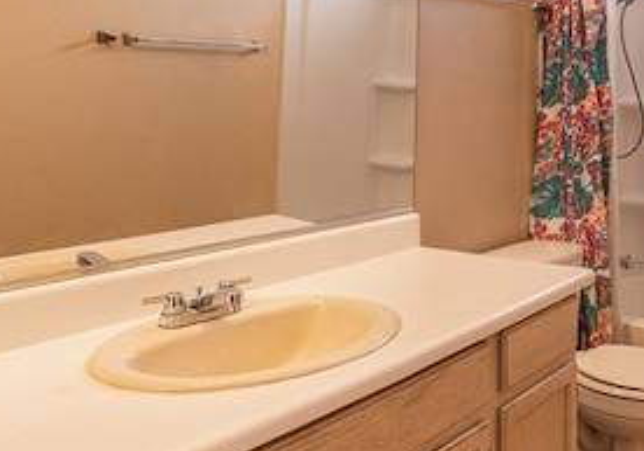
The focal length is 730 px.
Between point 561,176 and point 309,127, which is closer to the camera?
point 309,127

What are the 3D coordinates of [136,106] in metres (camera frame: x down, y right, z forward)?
(-0.24, -0.35, 1.51)

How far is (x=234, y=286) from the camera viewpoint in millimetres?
1529

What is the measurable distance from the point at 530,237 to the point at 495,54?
2.37 ft

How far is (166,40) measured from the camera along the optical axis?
154cm

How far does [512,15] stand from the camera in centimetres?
254

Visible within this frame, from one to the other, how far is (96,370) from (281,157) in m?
0.73

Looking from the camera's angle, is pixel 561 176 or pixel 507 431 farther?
pixel 561 176

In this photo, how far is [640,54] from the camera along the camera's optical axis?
3.20 metres

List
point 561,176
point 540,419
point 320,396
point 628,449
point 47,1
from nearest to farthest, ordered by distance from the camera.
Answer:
point 320,396, point 47,1, point 540,419, point 628,449, point 561,176

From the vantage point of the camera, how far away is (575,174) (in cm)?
262

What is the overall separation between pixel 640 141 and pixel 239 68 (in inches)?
89.8

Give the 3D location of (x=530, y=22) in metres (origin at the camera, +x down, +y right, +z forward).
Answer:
(-0.77, 0.79, 2.64)

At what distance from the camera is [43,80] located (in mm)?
1384

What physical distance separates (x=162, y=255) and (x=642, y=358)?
5.24 ft

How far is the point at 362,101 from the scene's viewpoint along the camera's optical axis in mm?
1979

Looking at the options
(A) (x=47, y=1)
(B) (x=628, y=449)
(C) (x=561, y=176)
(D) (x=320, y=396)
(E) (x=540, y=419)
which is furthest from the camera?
(C) (x=561, y=176)

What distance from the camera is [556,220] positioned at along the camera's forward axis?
8.74ft

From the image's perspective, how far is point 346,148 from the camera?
195 centimetres

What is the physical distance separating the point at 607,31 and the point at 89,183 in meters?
1.94

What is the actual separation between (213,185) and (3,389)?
0.61m

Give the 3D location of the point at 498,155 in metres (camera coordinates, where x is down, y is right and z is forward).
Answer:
(-0.25, 0.64, 2.57)

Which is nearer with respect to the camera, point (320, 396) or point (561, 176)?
point (320, 396)
